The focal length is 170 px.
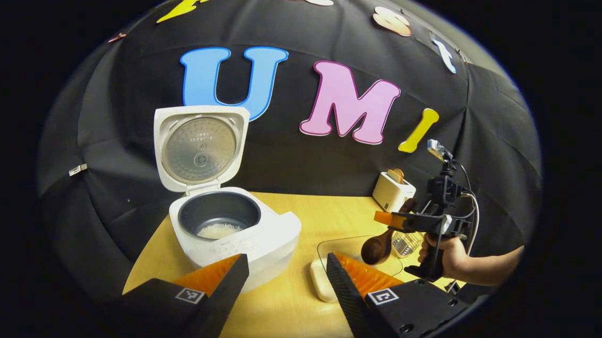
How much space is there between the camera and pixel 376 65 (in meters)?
0.446

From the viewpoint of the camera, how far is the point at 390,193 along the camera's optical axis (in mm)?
729

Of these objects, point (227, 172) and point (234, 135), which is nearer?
point (234, 135)

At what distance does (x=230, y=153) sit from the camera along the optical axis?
1.460 ft

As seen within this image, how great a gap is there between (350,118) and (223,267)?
0.593 metres

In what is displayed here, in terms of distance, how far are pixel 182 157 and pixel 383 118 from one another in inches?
26.51

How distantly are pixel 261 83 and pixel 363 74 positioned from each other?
335 mm

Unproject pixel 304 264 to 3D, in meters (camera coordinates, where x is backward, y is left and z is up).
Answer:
(-0.397, -0.015, -0.297)

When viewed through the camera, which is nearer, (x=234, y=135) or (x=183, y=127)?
(x=183, y=127)

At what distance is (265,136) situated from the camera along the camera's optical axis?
560 millimetres

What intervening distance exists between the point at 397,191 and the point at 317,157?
1.355 feet

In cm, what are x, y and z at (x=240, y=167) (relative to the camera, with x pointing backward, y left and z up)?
(-62.4, 23.2, 0.7)

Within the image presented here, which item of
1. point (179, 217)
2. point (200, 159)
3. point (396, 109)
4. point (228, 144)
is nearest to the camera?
point (179, 217)

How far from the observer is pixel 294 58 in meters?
0.415

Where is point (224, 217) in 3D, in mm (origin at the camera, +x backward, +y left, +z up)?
(-465, 236, -168)

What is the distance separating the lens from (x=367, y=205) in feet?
2.591

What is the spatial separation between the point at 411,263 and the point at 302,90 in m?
0.761

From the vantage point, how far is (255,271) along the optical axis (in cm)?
23.2

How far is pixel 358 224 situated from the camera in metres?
0.625

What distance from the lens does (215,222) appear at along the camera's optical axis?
44.4 cm

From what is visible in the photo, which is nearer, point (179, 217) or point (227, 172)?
point (179, 217)

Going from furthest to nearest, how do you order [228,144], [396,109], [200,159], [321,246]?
[396,109], [321,246], [228,144], [200,159]

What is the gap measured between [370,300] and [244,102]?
0.557 m
